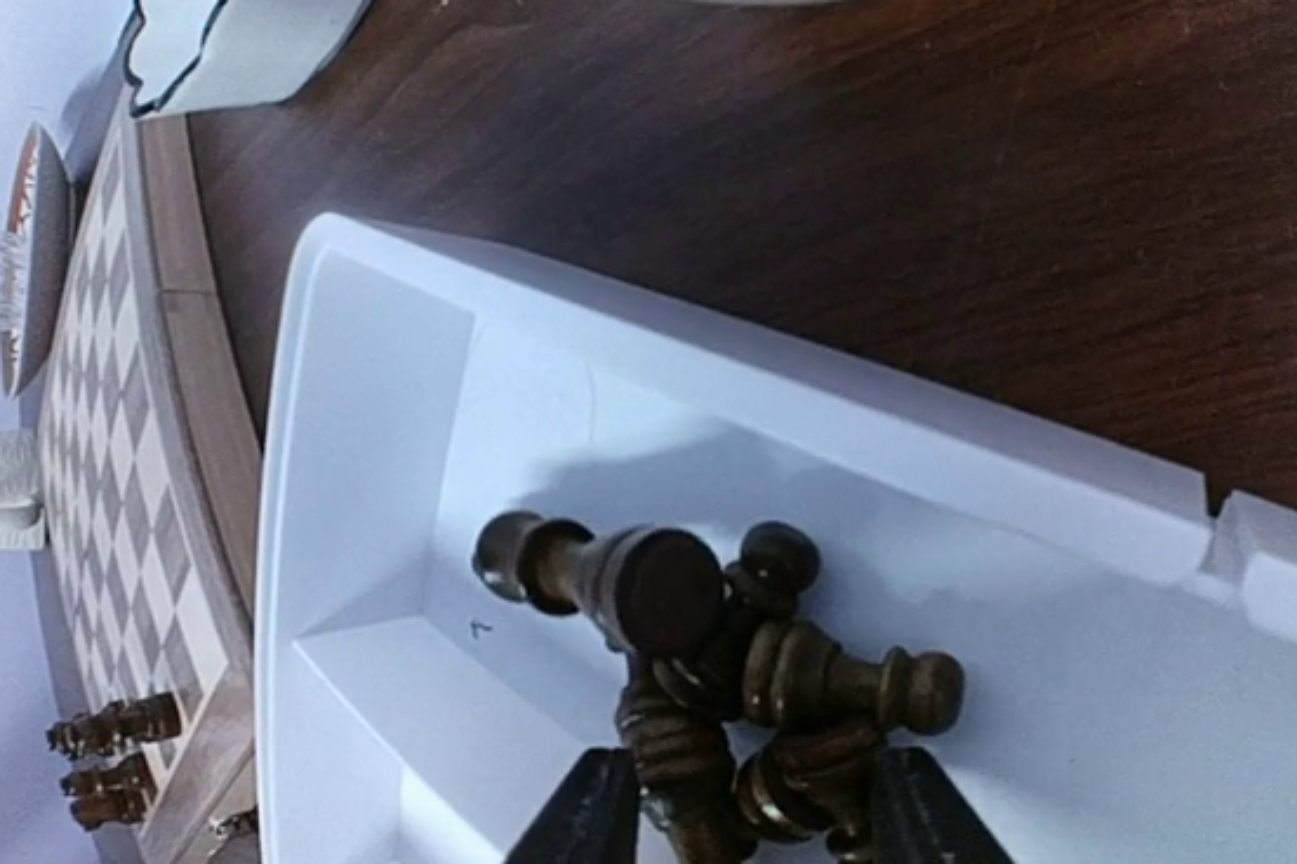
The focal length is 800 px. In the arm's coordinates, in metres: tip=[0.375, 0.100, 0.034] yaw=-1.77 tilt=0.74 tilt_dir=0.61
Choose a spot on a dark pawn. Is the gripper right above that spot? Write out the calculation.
Dark pawn: at (773, 570)
Spot straight below the gripper: (754, 790)
Gap right in the picture ≈ -0.004 m
Gap up in the picture ≈ 0.028 m
Picture right, in the arm's axes = (cos(yaw), sin(yaw)) = (cos(-1.77), sin(-1.77)) = (-0.198, -0.980)
Picture up, in the arm's axes = (-sin(yaw), cos(yaw)) = (0.980, -0.198)
Move = gap right * picture right + gap up * picture up = -0.004 * (-0.198, -0.980) + 0.028 * (0.980, -0.198) = (0.028, -0.002) m
New position = tip + move = (0.375, 0.100) + (0.028, -0.002) = (0.403, 0.098) m
Distance to move = sqrt(0.028^2 + (-0.002)^2) = 0.028 m
Lined up (within 0.02 m)? 0.028 >= 0.02, so no
